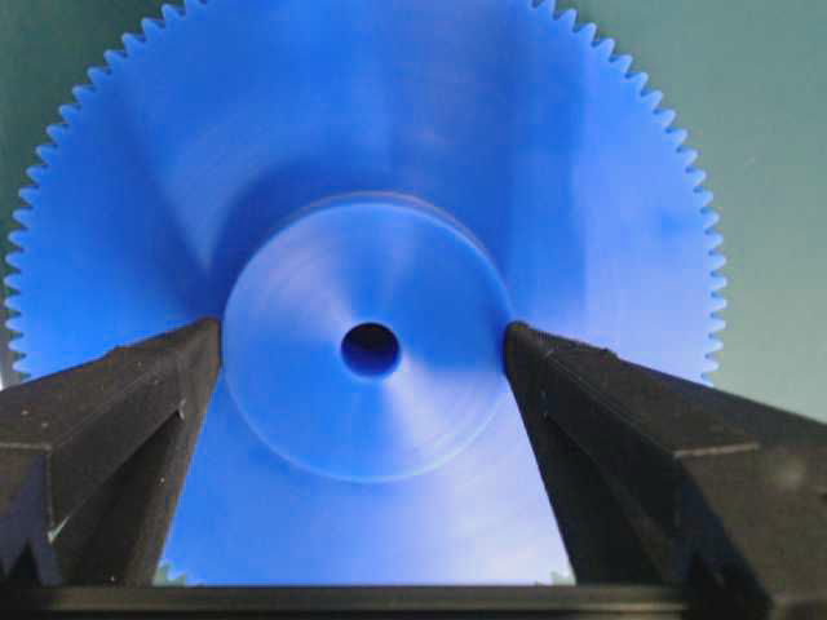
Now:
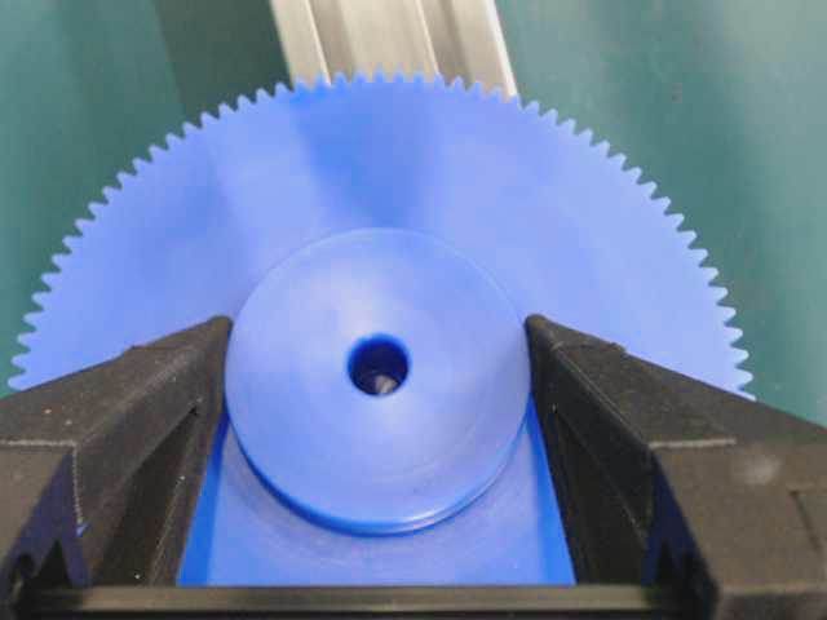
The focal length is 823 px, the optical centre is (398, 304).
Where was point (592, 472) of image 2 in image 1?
on the gripper
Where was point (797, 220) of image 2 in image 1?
out of view
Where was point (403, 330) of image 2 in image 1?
moved
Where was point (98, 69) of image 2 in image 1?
out of view
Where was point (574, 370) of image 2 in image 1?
on the gripper
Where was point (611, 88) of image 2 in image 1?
out of view
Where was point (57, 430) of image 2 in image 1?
on the gripper
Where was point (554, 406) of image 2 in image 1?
on the gripper
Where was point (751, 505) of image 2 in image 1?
on the gripper
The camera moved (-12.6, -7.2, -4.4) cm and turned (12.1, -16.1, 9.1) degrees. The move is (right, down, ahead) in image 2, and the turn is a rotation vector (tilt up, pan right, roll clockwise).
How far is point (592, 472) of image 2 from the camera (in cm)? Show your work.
Match in image 1: it moves with the camera, so can't triangulate
Depth by eye ≈ 13.3 cm
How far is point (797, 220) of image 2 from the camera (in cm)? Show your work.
Match in image 1: out of view, so can't triangulate
Depth by eye ≈ 23.4 cm
